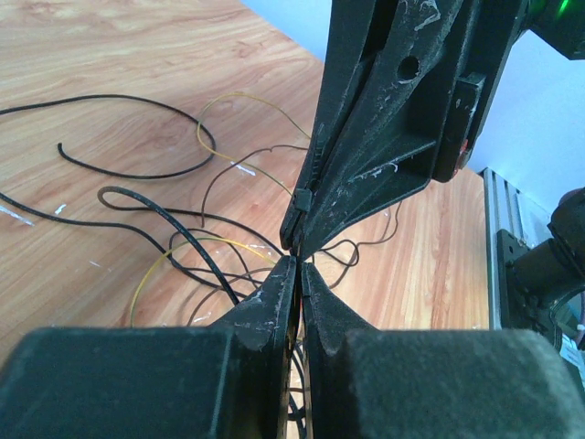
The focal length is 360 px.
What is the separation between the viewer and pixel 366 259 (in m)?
0.343

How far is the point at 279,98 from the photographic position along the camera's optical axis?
46.6 cm

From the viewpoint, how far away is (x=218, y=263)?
0.260 m

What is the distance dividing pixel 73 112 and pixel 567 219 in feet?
1.589

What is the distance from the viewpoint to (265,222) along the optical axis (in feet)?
1.018

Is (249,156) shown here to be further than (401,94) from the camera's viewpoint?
Yes

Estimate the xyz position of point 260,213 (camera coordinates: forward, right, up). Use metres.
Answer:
(0.314, -0.033, 0.008)

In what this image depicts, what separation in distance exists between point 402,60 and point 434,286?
29.1 cm

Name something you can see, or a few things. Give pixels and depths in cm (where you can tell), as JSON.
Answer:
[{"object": "table", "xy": [110, 55], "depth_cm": 35.7}, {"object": "wires", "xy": [151, 206]}]

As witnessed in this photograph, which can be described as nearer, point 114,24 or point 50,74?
point 50,74

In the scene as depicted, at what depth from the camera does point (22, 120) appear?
0.850 ft

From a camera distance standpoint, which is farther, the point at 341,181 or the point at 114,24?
the point at 114,24

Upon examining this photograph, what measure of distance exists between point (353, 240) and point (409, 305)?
0.079 meters

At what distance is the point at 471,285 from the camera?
399 millimetres

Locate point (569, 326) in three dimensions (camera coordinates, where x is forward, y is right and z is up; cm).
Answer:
(43.9, 33.7, -13.0)

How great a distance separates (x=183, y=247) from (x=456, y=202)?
0.411 m

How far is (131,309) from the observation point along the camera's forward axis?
0.210m

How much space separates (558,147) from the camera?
2.065 feet
